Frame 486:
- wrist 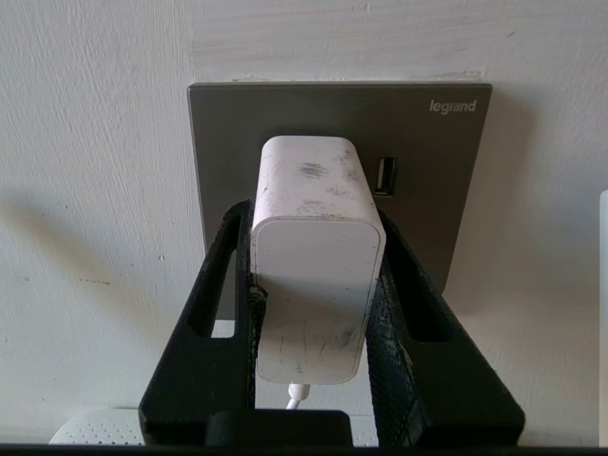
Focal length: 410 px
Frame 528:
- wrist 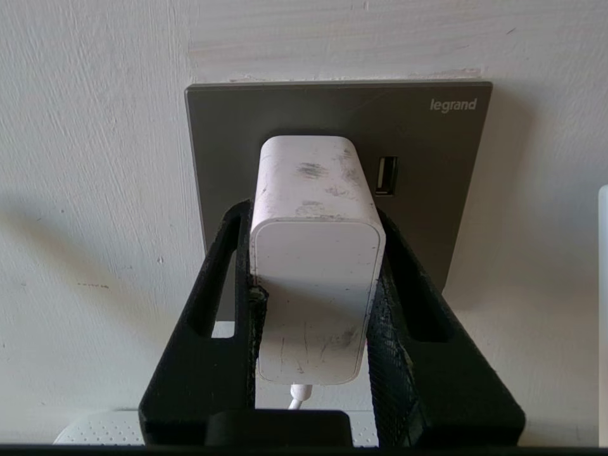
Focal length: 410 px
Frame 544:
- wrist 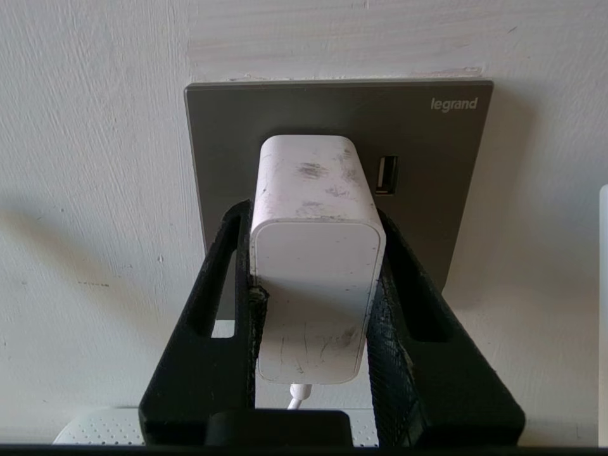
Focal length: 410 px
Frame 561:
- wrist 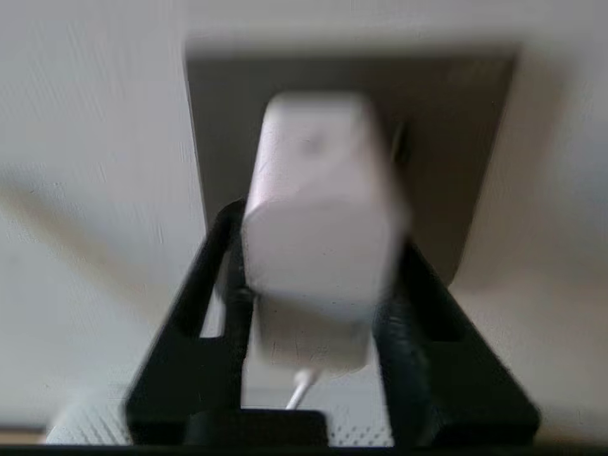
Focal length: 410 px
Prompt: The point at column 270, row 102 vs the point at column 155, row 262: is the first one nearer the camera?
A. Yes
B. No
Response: A

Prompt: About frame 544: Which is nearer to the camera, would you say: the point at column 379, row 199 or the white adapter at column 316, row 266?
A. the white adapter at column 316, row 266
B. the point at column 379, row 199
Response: A

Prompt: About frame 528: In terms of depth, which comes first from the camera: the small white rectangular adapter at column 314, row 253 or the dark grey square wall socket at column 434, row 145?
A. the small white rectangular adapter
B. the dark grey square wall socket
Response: A

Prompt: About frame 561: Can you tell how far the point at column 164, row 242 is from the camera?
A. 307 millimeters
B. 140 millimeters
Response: B

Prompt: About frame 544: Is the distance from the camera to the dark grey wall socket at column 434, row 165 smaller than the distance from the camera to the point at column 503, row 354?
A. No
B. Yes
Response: B

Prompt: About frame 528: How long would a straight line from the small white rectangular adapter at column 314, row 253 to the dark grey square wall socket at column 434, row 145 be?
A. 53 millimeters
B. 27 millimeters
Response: A

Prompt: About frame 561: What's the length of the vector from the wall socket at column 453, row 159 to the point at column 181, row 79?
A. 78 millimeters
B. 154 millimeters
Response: A

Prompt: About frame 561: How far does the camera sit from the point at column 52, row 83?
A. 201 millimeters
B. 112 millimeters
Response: B

